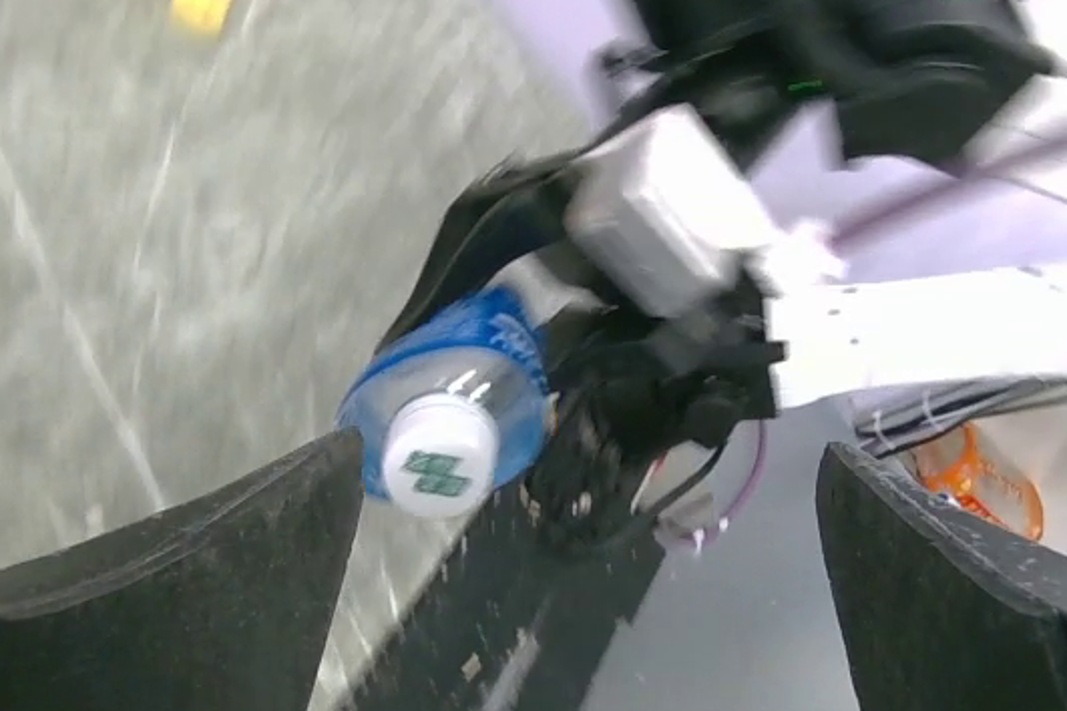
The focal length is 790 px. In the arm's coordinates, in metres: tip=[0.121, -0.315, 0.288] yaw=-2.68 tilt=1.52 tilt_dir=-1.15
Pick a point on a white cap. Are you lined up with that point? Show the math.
White cap: at (443, 440)
Where the gripper would land if it went straight down: (151, 691)
Error right in the image ~ 0.002 m
Error up in the image ~ 0.031 m
Image right, in the arm's axes = (cos(yaw), sin(yaw)) = (cos(-2.68), sin(-2.68)) = (-0.895, -0.445)
Image up, in the arm's axes = (-sin(yaw), cos(yaw)) = (0.445, -0.895)
Move = error right * image right + error up * image up = 0.002 * (-0.895, -0.445) + 0.031 * (0.445, -0.895) = (0.012, -0.029) m
Goal = tip + move = (0.121, -0.315) + (0.012, -0.029) = (0.133, -0.344) m
Distance to move = sqrt(0.012**2 + (-0.029)**2) = 0.031 m
Lined up (within 0.02 m)? 0.031 >= 0.02, so no
